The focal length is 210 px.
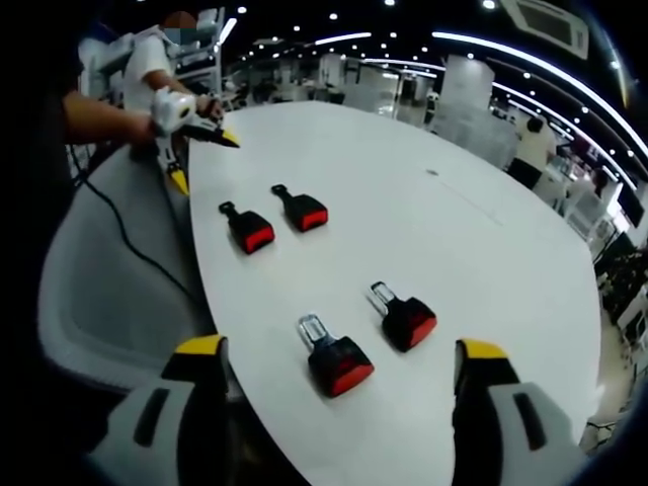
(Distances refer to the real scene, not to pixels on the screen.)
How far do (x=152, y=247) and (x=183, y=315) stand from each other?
0.328ft

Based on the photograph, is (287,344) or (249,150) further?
(249,150)

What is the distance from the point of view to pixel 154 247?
0.690 ft

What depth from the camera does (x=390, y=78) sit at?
10.956 feet

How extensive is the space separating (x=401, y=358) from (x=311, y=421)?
11.4 centimetres

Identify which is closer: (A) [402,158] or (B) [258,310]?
(B) [258,310]

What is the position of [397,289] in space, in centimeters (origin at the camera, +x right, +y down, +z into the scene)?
(8.5, 5.3, 26.4)

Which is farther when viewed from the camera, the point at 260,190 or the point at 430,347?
the point at 260,190

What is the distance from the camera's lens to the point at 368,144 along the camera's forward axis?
675 mm

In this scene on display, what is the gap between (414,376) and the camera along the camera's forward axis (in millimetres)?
185

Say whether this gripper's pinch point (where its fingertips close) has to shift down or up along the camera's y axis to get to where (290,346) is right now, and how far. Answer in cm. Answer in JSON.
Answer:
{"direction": "down", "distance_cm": 4.1}

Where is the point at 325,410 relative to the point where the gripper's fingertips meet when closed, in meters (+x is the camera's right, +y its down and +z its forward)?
(-0.010, 0.091, 0.034)

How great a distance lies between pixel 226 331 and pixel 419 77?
5.157 metres

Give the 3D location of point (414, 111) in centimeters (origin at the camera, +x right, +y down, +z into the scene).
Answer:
(168.1, -275.2, 345.8)

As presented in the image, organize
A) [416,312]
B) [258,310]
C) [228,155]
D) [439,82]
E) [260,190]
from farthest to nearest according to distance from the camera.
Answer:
[439,82], [228,155], [260,190], [258,310], [416,312]

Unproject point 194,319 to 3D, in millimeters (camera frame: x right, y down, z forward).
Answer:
(-165, 86, 211)

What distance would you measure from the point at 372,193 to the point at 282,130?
1.900ft

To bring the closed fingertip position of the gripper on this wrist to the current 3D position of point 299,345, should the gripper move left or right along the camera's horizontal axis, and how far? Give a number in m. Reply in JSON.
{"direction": "left", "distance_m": 0.038}

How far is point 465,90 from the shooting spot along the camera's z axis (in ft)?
8.942

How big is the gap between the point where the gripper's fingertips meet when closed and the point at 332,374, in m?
0.056

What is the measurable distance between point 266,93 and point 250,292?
4.855 metres

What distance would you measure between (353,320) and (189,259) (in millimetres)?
275

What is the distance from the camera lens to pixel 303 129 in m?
0.786

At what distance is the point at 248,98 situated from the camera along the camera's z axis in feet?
11.532

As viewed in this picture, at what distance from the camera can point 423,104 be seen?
11.302ft

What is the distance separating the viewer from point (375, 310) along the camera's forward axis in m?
0.241

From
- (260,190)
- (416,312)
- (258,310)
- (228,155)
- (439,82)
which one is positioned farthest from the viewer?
(439,82)
